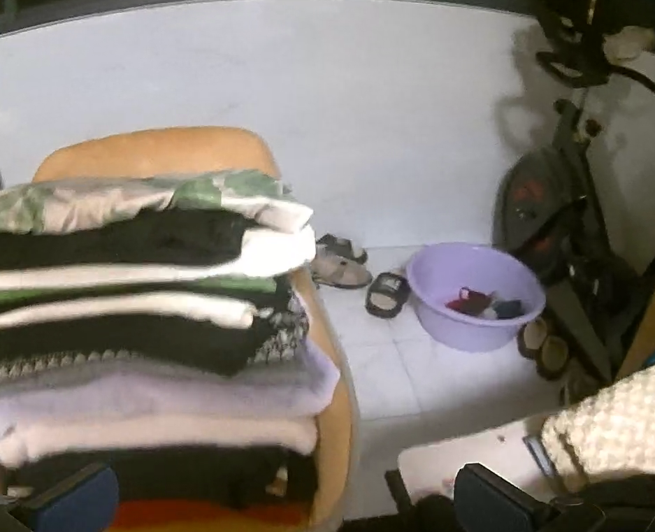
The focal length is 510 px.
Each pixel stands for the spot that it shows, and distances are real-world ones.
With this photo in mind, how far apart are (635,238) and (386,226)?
90.7cm

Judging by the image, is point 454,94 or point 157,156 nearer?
point 157,156

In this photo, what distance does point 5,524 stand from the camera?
0.218 feet

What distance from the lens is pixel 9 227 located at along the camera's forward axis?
1.652 feet

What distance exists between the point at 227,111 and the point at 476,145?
799 mm

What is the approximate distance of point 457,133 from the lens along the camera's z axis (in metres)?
1.635

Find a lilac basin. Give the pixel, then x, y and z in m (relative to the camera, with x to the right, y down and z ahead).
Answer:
(474, 293), at (0.516, 0.086, 1.788)

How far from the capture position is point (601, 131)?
159.4 centimetres

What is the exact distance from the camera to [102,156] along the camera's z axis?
2.246 feet

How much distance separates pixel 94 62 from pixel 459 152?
3.858 ft

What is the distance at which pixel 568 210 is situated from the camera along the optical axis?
5.110ft

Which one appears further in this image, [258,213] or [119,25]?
[119,25]

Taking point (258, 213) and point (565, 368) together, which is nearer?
point (258, 213)

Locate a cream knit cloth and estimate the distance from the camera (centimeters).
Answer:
(645,423), 61.2 centimeters

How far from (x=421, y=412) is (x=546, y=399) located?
416mm

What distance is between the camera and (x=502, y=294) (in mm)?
1738

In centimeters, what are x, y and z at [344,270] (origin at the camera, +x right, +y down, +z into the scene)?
(5.9, 1.7, 184.1)

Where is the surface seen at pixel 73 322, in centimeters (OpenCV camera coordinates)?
(-26.9, 5.4, 50.9)

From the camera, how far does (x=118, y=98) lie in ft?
4.797
